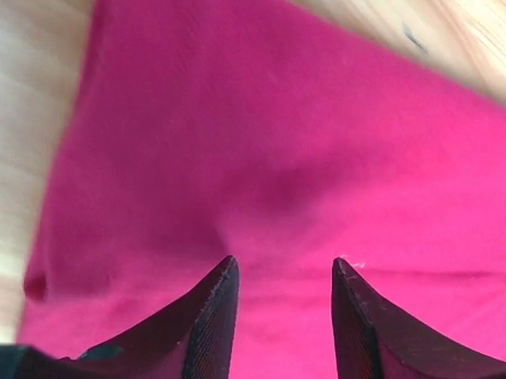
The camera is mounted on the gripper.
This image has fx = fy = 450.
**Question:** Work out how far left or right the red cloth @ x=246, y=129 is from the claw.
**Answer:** 1.1 centimetres to the left

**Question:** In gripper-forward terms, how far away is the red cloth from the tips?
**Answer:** 2.4 centimetres

